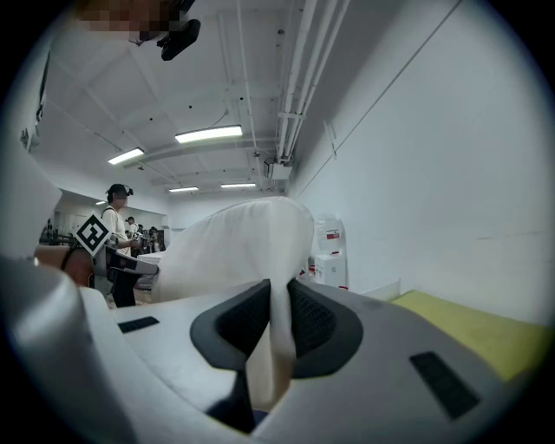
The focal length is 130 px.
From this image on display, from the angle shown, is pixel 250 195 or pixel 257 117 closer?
pixel 257 117

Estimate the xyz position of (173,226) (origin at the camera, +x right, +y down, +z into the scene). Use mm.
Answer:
(-4949, 434, 5067)

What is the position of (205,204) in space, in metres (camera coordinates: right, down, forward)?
(-3.384, -0.607, 5.513)

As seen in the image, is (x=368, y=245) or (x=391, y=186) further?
(x=368, y=245)

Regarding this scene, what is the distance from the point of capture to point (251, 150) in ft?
11.443

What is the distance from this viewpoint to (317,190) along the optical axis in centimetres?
226.9

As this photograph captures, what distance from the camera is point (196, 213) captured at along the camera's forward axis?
17.699 feet

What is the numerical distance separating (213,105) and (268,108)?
113.4 centimetres

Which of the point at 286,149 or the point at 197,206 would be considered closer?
the point at 286,149

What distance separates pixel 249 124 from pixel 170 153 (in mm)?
2514

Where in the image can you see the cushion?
(238, 244)

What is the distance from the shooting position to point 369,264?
1.045 meters

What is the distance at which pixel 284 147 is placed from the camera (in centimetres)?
262.6

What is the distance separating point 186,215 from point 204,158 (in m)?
3.135

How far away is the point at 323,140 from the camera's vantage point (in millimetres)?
1857

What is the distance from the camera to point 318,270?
156.3 centimetres

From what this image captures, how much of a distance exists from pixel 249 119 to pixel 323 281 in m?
3.388

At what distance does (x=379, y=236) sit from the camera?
94.4 cm
